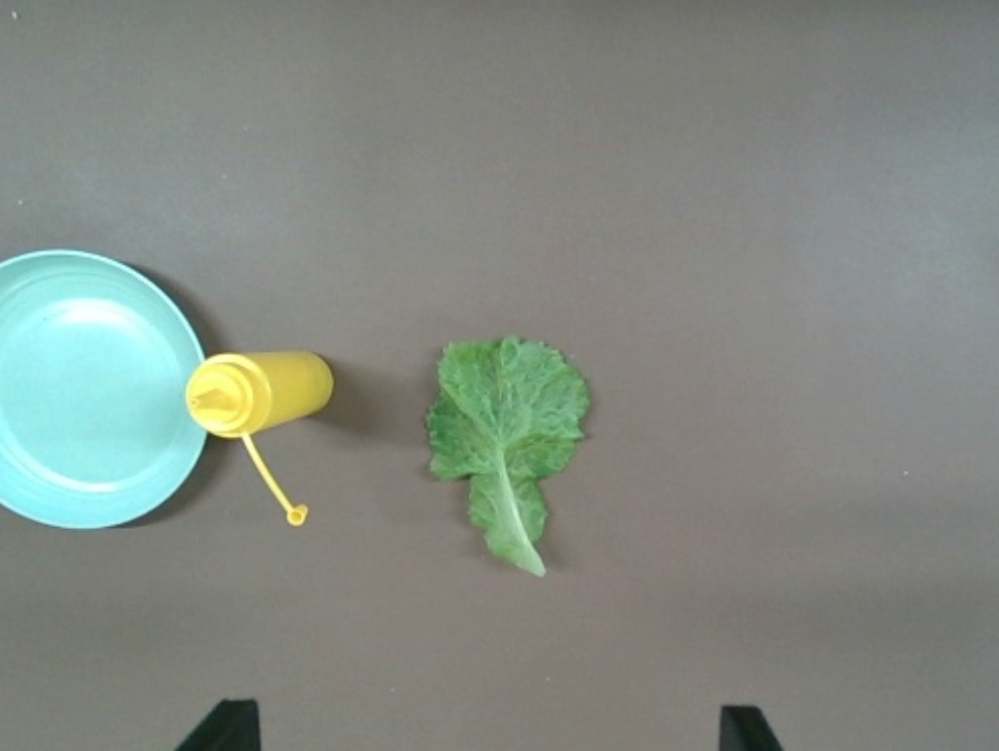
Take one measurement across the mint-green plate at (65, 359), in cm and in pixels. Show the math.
Real size ≈ 19.8 cm
Edge pixels: (68, 252), (68, 527)
Size in the image = 527 − 252 = 275 px
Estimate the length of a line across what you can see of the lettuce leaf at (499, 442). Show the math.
Real size ≈ 13.9 cm
Edge pixels: (476, 524), (528, 341)
Size in the image = √((528 − 476)² + (524 − 341)²) = 190 px
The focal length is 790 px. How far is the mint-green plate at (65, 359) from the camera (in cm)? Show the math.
Distance = focal length × real size / size in the image = 790 × 19.8 / 275 = 56.9 cm
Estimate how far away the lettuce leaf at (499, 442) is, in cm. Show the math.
Distance = focal length × real size / size in the image = 790 × 13.9 / 190 = 57.8 cm
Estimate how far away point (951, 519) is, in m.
0.59
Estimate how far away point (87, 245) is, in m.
0.56
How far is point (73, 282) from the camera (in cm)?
55.6
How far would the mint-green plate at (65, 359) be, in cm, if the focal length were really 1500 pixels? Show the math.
Distance = focal length × real size / size in the image = 1500 × 19.8 / 275 = 108.0 cm
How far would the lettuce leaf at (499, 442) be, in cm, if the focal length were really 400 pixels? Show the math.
Distance = focal length × real size / size in the image = 400 × 13.9 / 190 = 29.3 cm
